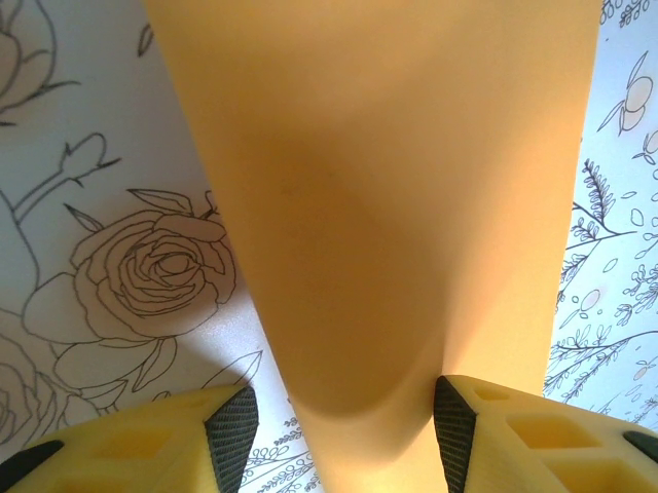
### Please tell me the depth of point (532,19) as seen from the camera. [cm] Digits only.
7.7

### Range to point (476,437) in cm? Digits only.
6.8

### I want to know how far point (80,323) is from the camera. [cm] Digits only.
6.8

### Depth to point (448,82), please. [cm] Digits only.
7.5

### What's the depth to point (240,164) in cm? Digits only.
6.6

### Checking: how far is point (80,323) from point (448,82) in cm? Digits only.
7.9

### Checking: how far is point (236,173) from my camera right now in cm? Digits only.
6.7

